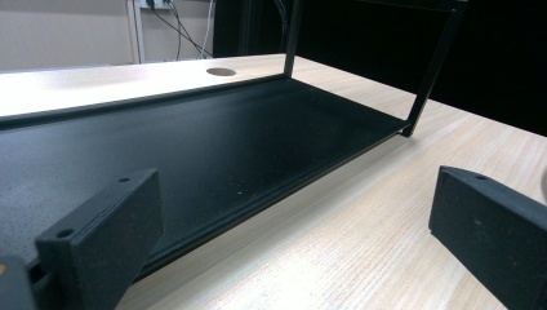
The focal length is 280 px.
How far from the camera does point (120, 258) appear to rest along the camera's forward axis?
0.222 feet

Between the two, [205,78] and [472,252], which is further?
[205,78]

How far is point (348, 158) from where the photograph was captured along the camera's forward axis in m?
0.258

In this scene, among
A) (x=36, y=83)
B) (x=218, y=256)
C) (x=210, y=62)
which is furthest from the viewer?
(x=210, y=62)

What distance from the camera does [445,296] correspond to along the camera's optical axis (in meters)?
0.158

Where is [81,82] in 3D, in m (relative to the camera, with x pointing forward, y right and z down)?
(0.384, -0.263, -0.100)

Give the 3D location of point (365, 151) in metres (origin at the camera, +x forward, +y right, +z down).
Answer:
(0.285, 0.095, -0.003)

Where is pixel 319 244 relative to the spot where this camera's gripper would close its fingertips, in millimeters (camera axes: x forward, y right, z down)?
(68, 20, 52)

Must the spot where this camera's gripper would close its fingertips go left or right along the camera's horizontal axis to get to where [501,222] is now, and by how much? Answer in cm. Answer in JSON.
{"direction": "right", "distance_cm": 4.6}

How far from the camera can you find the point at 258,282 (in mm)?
153

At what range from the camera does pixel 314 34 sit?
1.289 meters

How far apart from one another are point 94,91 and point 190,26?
5.054 ft

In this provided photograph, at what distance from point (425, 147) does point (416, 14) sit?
2.699 feet

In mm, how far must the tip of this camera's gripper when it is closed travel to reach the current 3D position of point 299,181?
101

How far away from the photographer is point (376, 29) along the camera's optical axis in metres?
1.049

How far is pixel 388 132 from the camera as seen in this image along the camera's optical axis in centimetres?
30.8

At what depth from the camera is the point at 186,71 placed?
0.476 metres

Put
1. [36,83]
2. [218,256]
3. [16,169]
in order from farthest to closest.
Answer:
1. [36,83]
2. [16,169]
3. [218,256]

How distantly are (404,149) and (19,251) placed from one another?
330 millimetres

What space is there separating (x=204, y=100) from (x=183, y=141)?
10.5cm

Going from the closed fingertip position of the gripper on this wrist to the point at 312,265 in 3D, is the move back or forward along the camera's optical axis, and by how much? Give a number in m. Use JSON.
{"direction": "forward", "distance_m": 0.054}

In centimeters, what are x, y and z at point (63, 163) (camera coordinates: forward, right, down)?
(20.6, -15.5, 0.7)

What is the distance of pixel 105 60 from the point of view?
1465 millimetres

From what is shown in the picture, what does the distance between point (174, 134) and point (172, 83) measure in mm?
189

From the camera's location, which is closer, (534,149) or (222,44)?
(534,149)

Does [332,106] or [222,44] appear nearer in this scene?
[332,106]

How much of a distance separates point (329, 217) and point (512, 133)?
375mm
